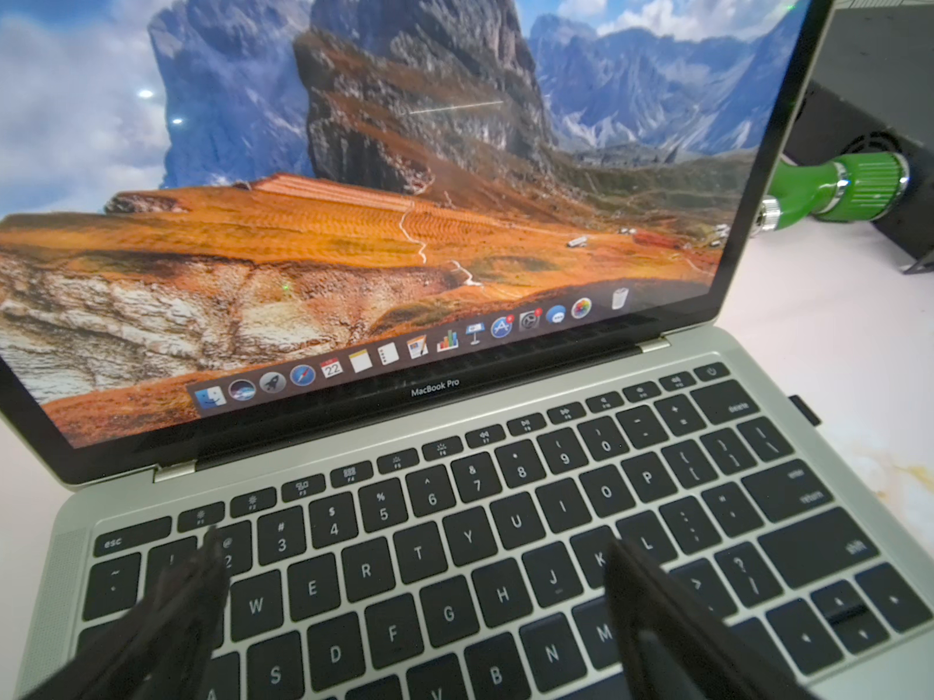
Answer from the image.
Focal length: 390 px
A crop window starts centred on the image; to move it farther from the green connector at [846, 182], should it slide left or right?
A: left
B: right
A
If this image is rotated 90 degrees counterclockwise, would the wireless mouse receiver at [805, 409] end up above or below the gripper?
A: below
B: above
B
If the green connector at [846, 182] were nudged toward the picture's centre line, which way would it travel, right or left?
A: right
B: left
B
